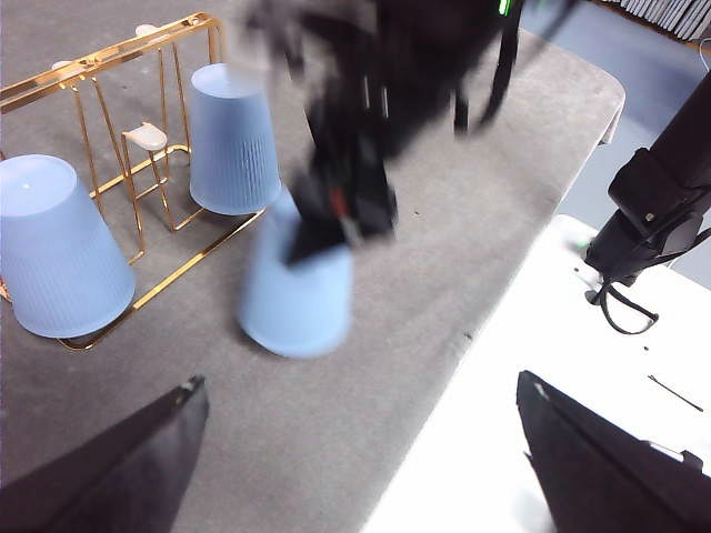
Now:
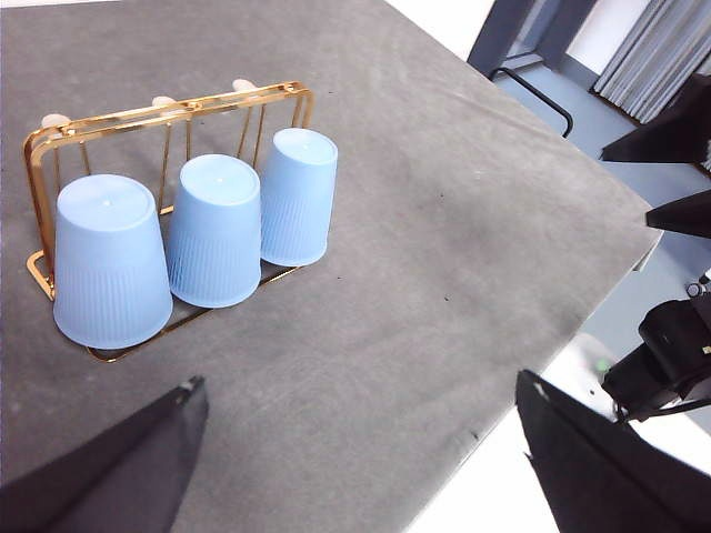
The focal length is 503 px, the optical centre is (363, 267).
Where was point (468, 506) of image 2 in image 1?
[474, 403]
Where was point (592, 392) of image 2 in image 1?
[576, 269]
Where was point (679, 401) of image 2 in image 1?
[657, 256]
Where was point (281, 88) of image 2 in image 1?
[185, 23]
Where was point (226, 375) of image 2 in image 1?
[209, 336]
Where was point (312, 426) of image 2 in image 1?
[307, 364]
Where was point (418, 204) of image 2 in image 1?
hidden
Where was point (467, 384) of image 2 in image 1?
[452, 290]
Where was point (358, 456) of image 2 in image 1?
[358, 382]
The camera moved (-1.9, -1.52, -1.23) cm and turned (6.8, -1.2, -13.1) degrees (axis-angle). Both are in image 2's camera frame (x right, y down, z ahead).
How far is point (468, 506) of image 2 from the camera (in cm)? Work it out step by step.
In image 1: (474, 403)
Lens distortion: small
Without the rotation = (474, 403) rotated by (-6.8, 1.2, 13.1) degrees = (448, 494)
Parallax in x = 448 - 468 = -20 px
Pixels from centre = 448 - 363 = 85 px
Depth = (focal length × move right - pixels from centre × move ahead) / parallax = (503 × (-1.9) - 85 × (-1.23)) / (-20) = (-955.7 - (-104.55)) / (-20) = -851.15 / (-20) = 42.6 cm
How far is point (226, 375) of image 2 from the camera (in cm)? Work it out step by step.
In image 1: (209, 336)
Lens distortion: small
Without the rotation = (209, 336) rotated by (-6.8, 1.2, 13.1) degrees = (199, 360)
Parallax in x = 199 - 226 = -27 px
Pixels from centre = 199 - 363 = -164 px
Depth = (focal length × move right - pixels from centre × move ahead) / parallax = (503 × (-1.9) - (-164) × (-1.23)) / (-27) = (-955.7 - 201.72) / (-27) = -1157.42 / (-27) = 42.9 cm
